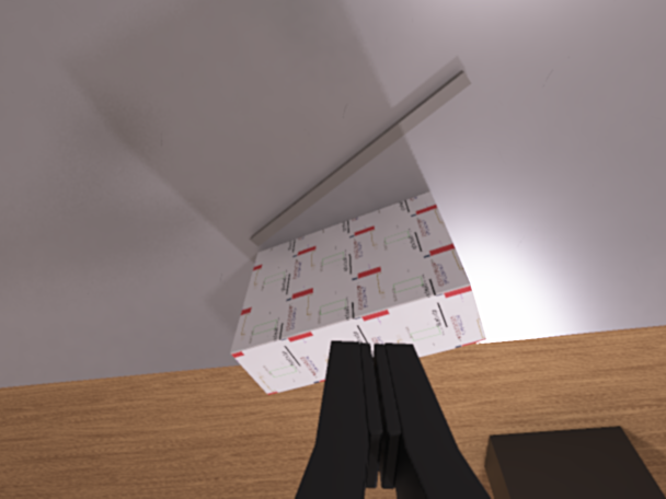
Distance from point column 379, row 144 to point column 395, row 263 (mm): 104
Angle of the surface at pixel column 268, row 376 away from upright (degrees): 90
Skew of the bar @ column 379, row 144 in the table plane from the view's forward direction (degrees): 49
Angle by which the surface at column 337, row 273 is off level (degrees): 90
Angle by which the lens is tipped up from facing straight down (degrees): 37
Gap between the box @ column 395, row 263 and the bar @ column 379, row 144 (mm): 11
